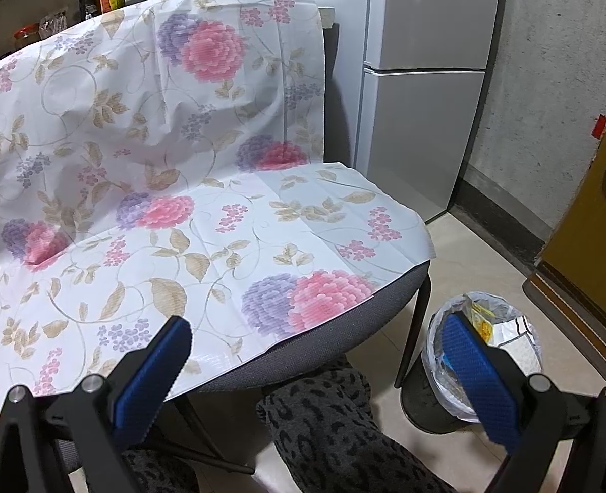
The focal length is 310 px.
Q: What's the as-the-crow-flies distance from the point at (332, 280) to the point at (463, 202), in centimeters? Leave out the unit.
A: 102.0
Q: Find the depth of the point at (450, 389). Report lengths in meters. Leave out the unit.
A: 0.439
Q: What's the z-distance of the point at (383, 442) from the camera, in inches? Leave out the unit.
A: 11.5
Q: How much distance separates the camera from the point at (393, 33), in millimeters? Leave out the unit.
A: 503
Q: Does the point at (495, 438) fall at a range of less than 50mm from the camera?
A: No
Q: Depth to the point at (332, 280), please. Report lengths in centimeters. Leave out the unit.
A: 37.3
